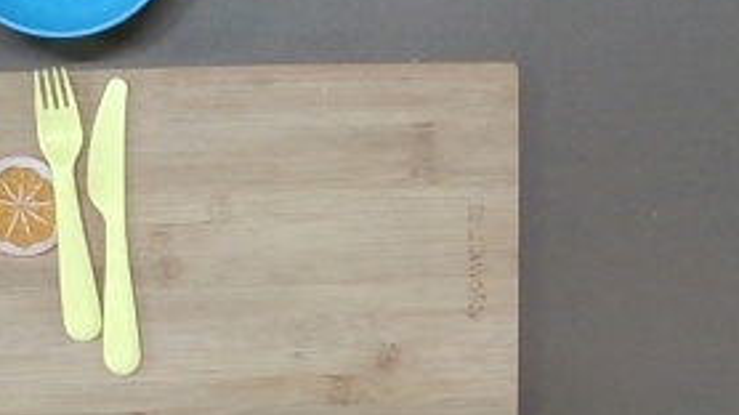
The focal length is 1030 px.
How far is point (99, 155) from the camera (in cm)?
59.5
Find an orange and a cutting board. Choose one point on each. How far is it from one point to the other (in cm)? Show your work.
Orange: pixel (14, 190), depth ≈ 59.5 cm
Cutting board: pixel (322, 211), depth ≈ 60.8 cm
Difference in the image plane ≈ 17.9 cm
Depth difference = 60.8 - 59.5 = 1.3 cm
Distance = √(difference in the image plane² + depth difference²) = √(17.9² + 1.3²) = 17.9 cm
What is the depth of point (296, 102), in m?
0.60
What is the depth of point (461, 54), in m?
0.61
